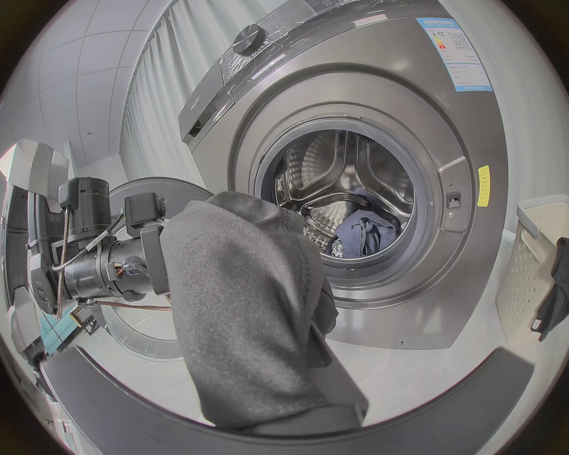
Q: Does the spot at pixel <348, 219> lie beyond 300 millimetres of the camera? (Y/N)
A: Y
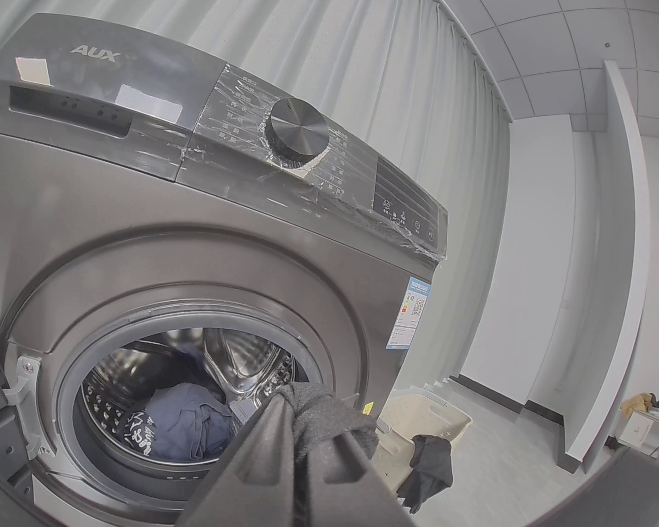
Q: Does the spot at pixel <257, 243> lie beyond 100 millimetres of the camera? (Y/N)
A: Y
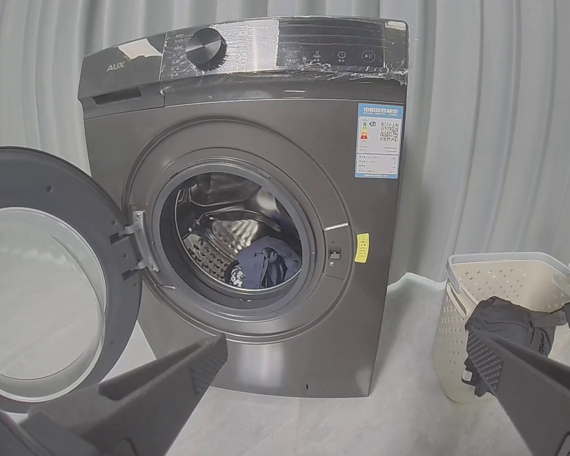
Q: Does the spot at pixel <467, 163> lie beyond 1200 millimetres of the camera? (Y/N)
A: N
